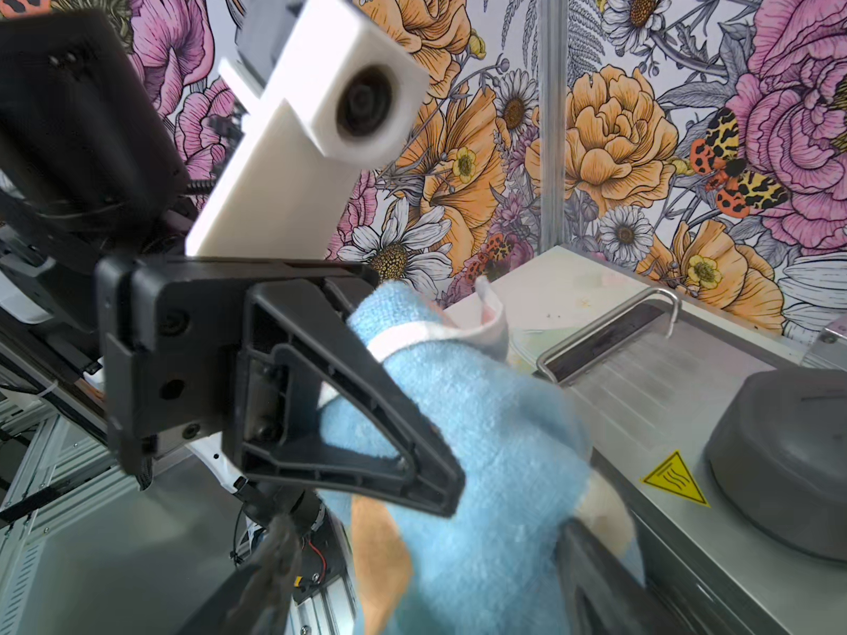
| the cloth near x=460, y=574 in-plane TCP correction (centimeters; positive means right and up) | 0.8, -0.8 |
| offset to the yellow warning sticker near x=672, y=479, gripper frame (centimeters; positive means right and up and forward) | 13.9, -7.4, 8.7 |
